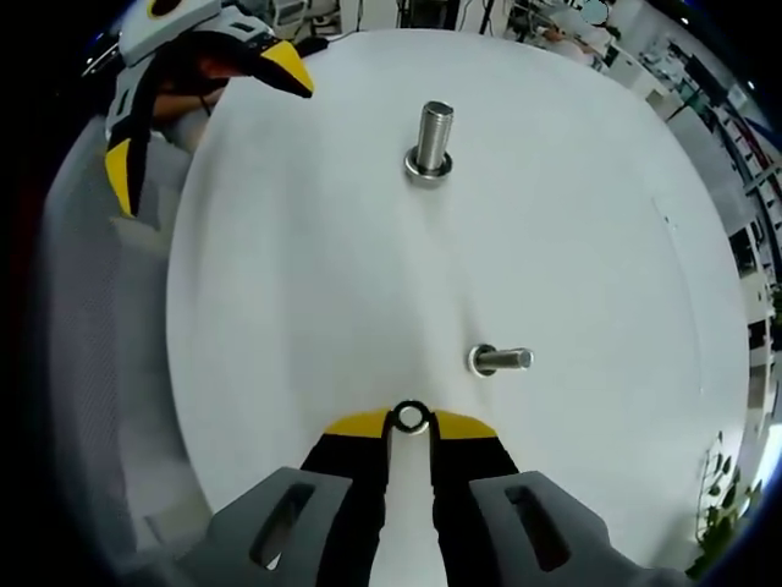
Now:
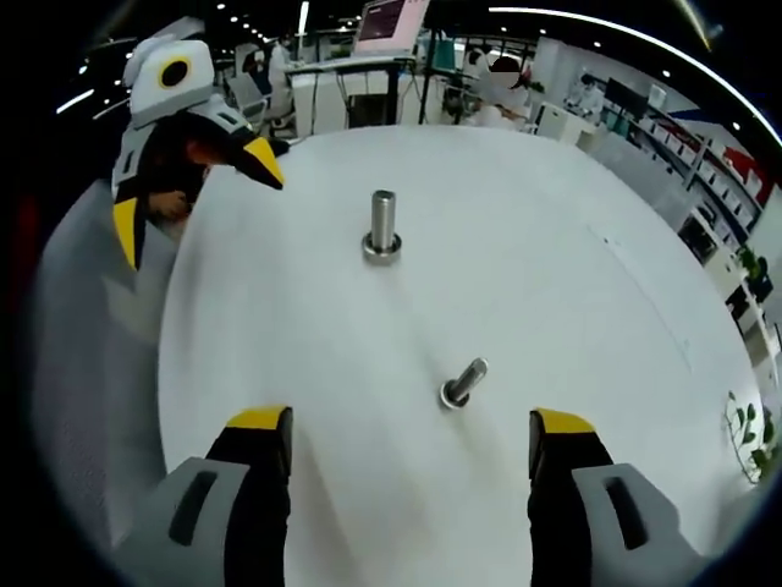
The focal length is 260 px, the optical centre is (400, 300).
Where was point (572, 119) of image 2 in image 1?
[646, 74]
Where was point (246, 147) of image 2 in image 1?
[265, 54]
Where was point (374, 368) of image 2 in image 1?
[401, 312]
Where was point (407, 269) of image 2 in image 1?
[454, 197]
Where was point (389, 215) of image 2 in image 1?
[441, 132]
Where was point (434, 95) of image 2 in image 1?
[500, 10]
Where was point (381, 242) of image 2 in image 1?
[428, 162]
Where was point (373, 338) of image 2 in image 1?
[405, 276]
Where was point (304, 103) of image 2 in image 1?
[350, 3]
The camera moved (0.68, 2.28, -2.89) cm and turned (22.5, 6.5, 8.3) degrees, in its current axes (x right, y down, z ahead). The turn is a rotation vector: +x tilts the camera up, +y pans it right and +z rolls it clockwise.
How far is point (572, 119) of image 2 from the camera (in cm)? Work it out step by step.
Same point in image 1: (646, 74)
Lens distortion: too large to triangulate
Depth ≈ 197.5 cm
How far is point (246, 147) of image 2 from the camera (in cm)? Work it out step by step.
Same point in image 1: (265, 54)
Lens distortion: too large to triangulate
Depth ≈ 14.3 cm
